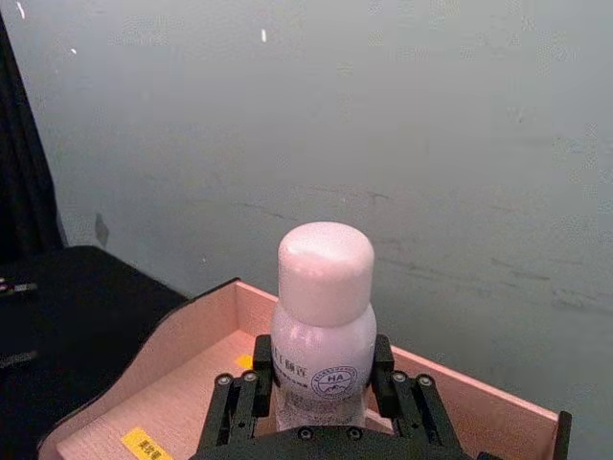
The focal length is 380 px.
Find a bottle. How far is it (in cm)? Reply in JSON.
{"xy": [324, 325], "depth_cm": 12.7}
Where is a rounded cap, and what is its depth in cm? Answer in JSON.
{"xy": [327, 258], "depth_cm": 11.9}
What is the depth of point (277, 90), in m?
0.376
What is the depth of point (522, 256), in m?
0.277
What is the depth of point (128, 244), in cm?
70.0
